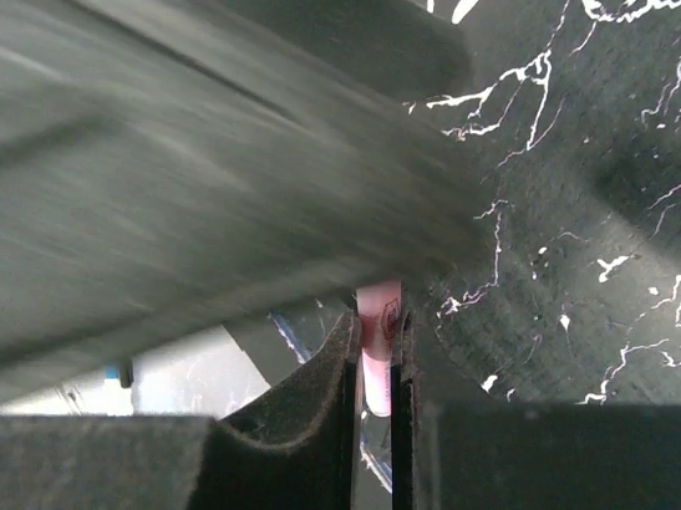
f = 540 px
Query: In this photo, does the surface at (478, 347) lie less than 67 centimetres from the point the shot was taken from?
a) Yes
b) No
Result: a
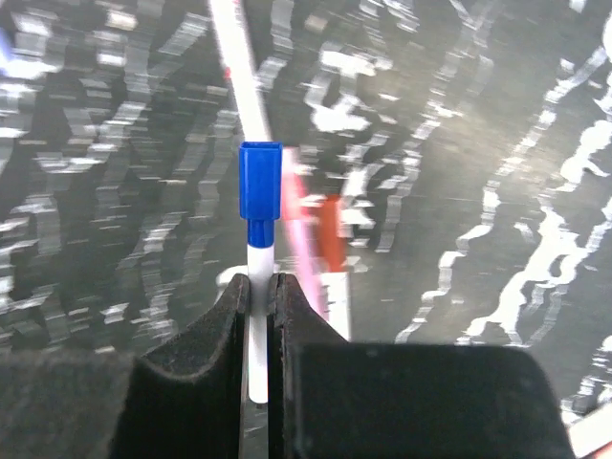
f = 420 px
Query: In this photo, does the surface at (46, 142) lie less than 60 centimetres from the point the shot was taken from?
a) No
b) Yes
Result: b
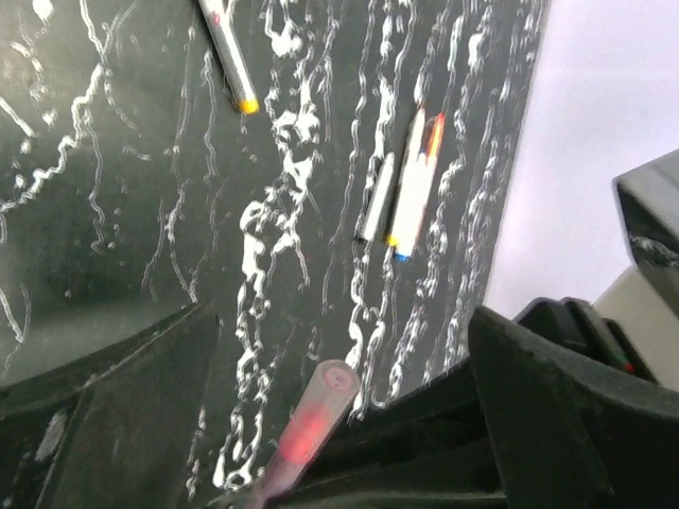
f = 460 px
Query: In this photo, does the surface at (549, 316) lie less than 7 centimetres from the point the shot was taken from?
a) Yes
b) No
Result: b
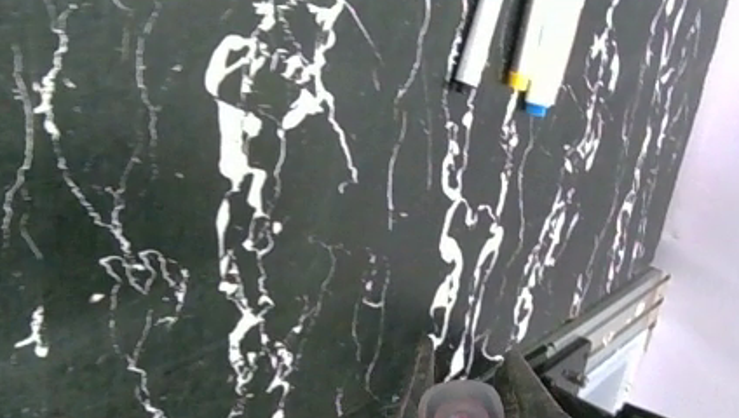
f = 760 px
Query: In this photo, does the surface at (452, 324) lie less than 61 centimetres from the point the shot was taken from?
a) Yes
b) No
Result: a
